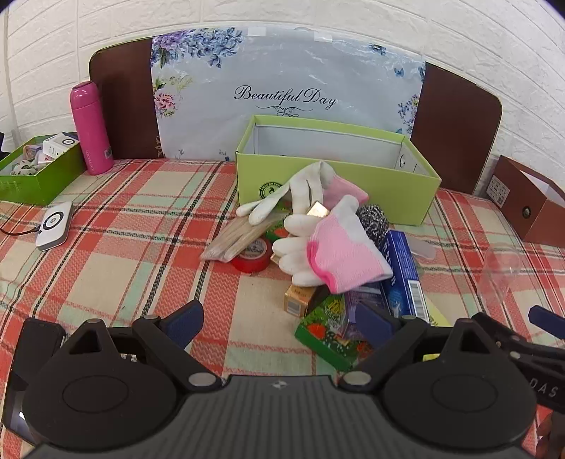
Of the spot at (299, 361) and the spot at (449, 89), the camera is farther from the spot at (449, 89).
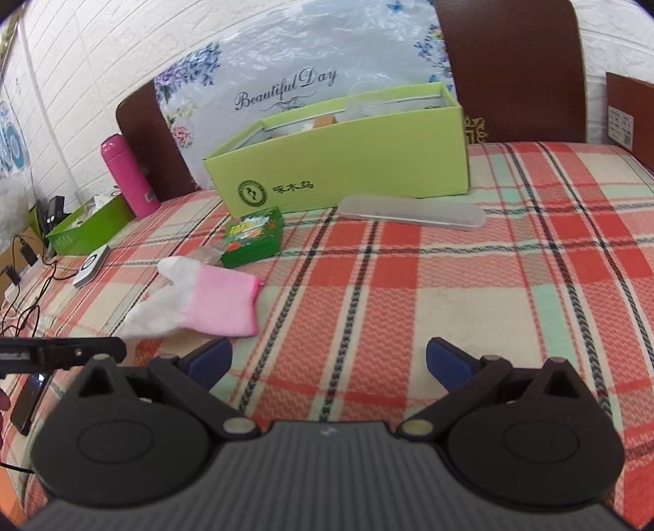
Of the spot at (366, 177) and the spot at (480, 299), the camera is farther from the spot at (366, 177).
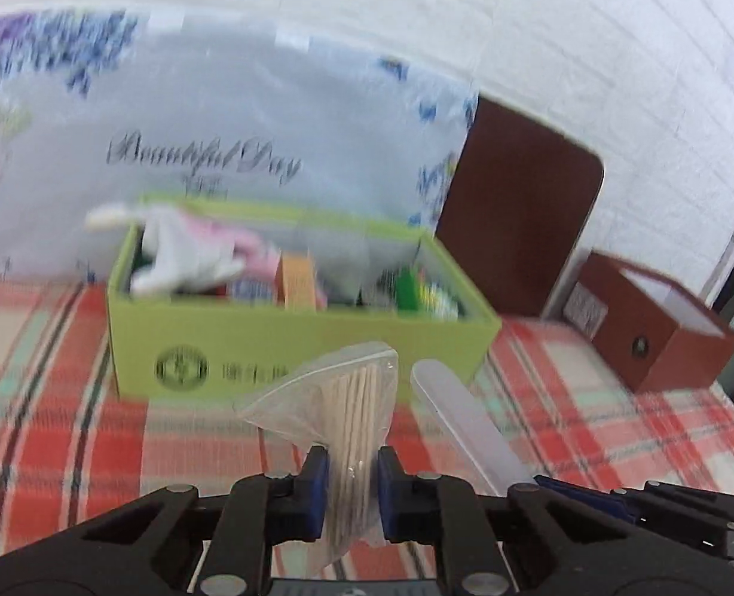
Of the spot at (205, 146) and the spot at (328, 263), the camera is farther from the spot at (328, 263).
